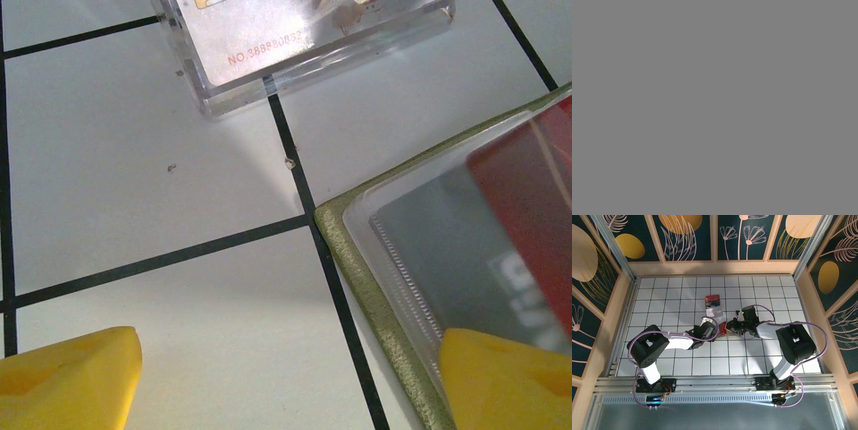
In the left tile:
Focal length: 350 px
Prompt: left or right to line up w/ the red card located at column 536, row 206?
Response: right

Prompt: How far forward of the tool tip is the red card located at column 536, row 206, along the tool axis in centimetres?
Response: 2.7

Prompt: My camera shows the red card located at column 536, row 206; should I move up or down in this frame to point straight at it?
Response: up

